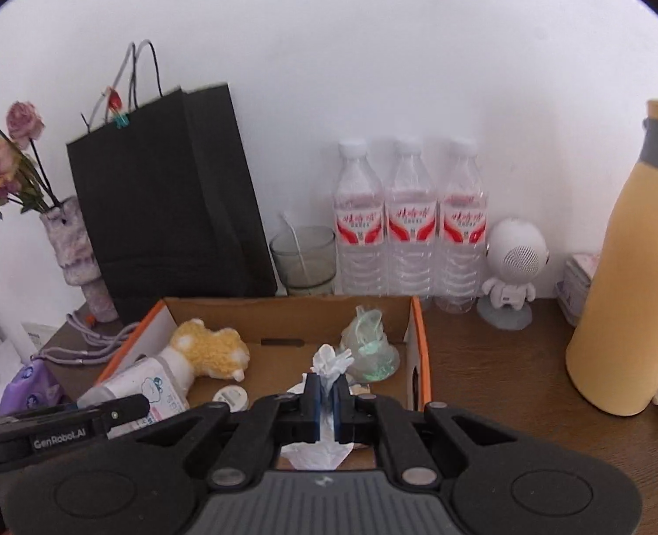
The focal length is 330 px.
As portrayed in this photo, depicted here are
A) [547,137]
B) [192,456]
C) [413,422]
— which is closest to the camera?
[192,456]

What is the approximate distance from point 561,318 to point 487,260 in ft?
0.493

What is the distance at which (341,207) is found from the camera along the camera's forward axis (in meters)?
0.372

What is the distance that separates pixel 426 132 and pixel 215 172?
247 mm

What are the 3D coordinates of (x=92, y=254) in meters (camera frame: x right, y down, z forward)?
(-0.390, -0.034, 0.438)

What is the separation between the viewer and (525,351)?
333mm

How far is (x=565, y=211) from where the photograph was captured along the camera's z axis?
0.356 m

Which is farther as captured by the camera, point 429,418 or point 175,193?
point 175,193

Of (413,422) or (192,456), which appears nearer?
(192,456)

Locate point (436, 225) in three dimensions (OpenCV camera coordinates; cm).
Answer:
(12.7, -5.1, 37.2)

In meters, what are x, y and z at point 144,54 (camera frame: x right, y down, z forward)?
(-0.261, -0.319, 0.341)

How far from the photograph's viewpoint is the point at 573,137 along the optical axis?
0.306m

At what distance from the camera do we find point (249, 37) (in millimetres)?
328

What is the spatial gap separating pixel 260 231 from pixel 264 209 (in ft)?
0.105

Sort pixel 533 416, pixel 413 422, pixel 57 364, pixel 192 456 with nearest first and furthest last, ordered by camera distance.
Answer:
pixel 192 456, pixel 413 422, pixel 533 416, pixel 57 364

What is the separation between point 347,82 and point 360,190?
136 mm

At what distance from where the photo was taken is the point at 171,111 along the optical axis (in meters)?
0.283

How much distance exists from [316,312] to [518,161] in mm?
313

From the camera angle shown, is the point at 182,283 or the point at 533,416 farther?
the point at 182,283

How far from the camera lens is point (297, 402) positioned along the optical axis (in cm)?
9.7

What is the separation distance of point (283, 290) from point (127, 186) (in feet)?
0.922

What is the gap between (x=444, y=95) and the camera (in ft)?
1.075

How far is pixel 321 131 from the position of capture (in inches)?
14.99
